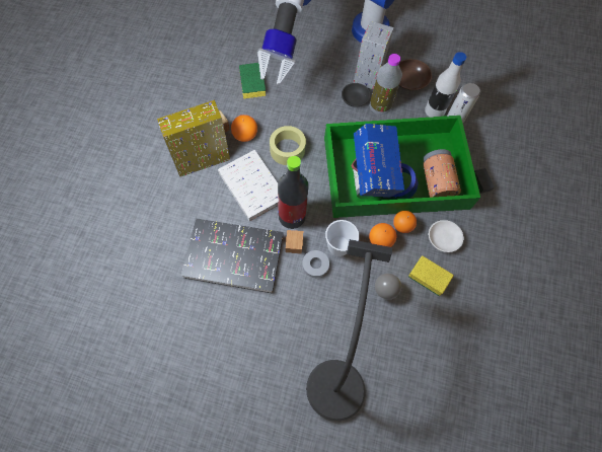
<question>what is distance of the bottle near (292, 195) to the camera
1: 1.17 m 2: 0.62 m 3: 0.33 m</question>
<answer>1: 1.17 m</answer>
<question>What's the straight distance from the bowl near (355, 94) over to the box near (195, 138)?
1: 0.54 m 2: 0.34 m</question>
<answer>1: 0.54 m</answer>
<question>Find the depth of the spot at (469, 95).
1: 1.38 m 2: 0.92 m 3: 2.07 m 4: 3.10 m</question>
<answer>1: 1.38 m</answer>
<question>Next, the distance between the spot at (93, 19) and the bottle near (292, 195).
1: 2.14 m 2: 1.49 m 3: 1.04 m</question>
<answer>3: 1.04 m</answer>
